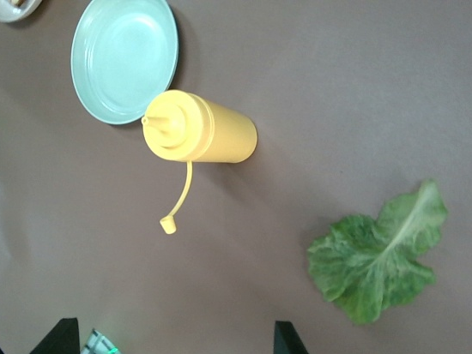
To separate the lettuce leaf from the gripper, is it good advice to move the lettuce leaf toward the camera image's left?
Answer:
no
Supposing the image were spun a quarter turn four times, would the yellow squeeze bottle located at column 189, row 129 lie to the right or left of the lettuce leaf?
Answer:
left
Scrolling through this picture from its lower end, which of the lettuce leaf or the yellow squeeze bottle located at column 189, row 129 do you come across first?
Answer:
the lettuce leaf
